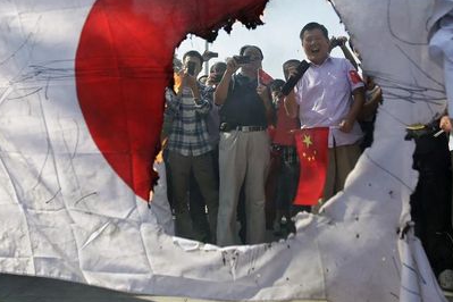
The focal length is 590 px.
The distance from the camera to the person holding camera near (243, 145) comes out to 485 centimetres.
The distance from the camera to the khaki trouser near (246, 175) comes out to 484 centimetres.
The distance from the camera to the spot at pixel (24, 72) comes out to 249 centimetres.
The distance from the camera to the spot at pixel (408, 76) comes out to 227 centimetres.
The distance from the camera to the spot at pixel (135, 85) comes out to 245 centimetres.
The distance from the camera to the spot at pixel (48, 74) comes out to 248 centimetres.
